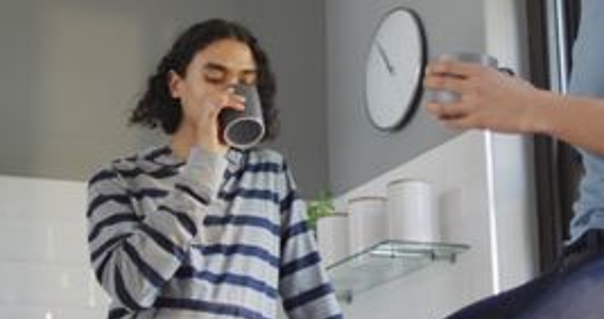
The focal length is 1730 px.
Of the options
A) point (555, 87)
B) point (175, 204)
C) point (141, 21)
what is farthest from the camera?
point (141, 21)

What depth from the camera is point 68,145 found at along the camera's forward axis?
473cm

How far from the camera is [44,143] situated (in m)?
4.69

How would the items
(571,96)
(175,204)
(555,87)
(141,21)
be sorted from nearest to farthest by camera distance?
1. (571,96)
2. (175,204)
3. (555,87)
4. (141,21)

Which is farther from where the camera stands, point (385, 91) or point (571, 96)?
point (385, 91)

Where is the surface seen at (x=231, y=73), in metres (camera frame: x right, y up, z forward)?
(-0.13, 0.16, 3.24)

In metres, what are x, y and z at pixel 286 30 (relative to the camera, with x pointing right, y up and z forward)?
(-0.05, 0.38, 5.11)

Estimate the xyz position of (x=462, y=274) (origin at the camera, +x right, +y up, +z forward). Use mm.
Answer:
(386, -277, 4155)

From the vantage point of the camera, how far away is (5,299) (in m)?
4.52

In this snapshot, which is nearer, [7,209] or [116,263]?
[116,263]

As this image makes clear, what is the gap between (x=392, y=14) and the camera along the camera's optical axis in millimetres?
4702

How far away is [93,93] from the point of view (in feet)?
15.7

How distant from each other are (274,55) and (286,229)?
1.86 metres

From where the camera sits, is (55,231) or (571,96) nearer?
(571,96)

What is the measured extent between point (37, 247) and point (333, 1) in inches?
46.5

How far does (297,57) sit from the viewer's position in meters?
5.10

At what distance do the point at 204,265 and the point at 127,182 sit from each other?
233 mm

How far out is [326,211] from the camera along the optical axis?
4.53 metres

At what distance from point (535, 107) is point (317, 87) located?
9.88 ft

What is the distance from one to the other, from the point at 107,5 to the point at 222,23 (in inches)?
62.6

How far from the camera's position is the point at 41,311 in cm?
455

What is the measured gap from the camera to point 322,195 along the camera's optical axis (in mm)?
4744

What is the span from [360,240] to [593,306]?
234cm
